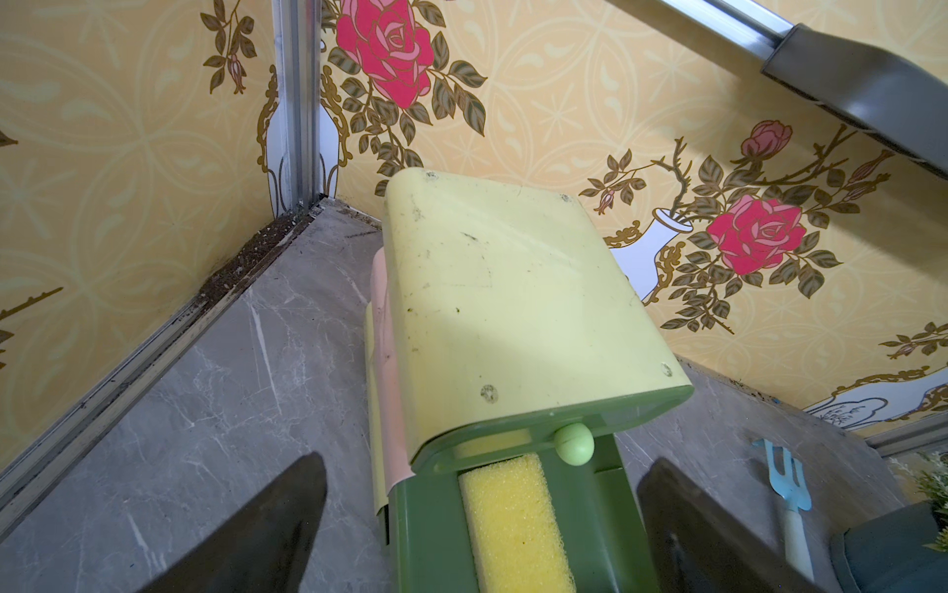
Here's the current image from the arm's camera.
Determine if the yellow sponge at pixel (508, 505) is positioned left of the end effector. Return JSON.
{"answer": false}

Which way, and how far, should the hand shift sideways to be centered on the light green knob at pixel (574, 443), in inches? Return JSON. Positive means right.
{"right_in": 2.3}

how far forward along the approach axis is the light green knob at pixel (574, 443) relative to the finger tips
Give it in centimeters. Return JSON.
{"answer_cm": 7.5}

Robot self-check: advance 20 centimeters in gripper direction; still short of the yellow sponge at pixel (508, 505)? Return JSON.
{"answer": false}

